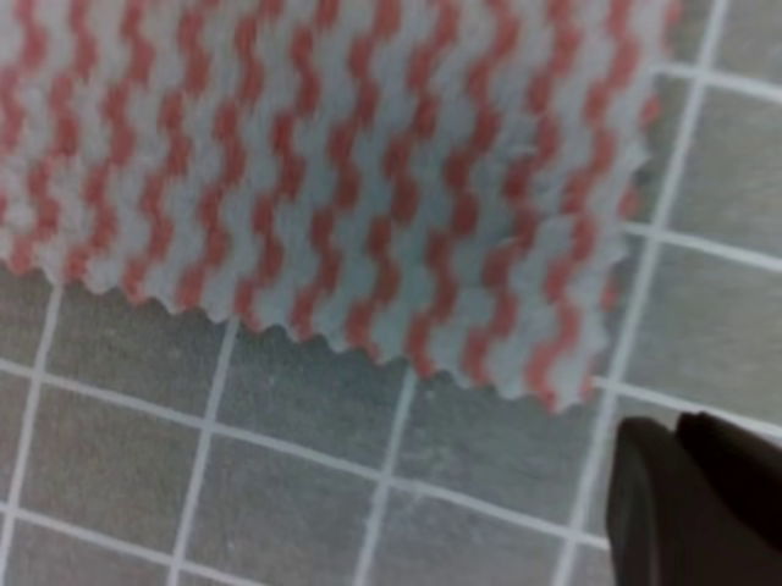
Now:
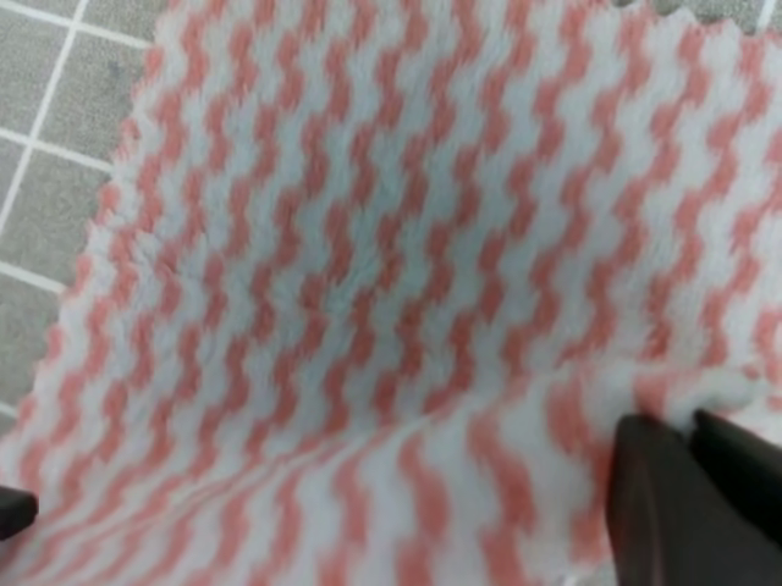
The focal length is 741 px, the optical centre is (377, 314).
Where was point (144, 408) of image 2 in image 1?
out of view
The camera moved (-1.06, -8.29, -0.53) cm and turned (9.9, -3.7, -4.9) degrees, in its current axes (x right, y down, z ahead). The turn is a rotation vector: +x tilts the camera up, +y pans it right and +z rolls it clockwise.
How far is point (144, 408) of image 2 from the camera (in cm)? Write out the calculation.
In image 1: out of view, so can't triangulate
Depth ≈ 19.9 cm
